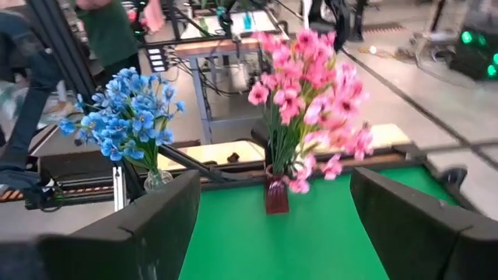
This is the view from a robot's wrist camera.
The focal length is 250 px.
in gripper frame, up/down to the pink blossoms @ x=311, y=86 (centimetres)? Answer: 0.3 up
What lateral offset do the fingertips have to make up to be aligned with the pink blossoms @ x=311, y=86 (centimetres)? Answer: 7.1 to the right
I need the approach-axis distance from the fingertips to the pink blossoms @ x=311, y=86. In centimetres, please. Number only. Answer: 23.2
